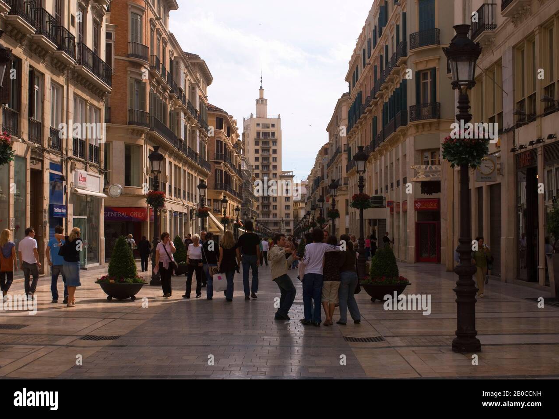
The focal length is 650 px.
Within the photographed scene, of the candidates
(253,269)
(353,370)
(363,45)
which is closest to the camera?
(353,370)

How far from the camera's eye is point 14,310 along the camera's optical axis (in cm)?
1330

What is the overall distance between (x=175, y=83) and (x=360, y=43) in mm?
17770

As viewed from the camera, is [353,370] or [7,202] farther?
[7,202]

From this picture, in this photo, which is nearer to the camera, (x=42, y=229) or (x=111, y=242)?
(x=42, y=229)

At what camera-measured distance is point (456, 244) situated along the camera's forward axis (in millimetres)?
28149

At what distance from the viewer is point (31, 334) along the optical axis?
10308 millimetres

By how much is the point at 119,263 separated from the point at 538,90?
41.7 feet

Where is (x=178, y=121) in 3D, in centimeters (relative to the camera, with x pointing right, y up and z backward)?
(-813, 707, -5188)

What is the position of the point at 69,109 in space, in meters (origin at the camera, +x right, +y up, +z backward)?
(-8.40, 3.99, -25.79)

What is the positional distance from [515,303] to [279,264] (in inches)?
246

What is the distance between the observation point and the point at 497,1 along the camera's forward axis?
23.2 metres

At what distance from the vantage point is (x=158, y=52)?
4454cm

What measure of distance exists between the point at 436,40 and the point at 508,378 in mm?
28979

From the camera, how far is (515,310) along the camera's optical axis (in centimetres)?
1377

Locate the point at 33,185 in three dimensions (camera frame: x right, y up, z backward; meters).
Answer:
(-8.70, 0.84, -22.83)

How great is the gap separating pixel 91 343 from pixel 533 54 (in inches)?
621

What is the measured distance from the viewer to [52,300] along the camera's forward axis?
49.3ft

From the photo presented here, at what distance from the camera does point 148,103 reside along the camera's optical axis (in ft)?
133

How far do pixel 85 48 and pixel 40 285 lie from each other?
12.0 m

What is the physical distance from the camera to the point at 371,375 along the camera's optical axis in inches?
297

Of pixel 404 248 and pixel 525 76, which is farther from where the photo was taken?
pixel 404 248

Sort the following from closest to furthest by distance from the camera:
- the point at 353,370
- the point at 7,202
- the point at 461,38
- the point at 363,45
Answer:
the point at 353,370, the point at 461,38, the point at 7,202, the point at 363,45
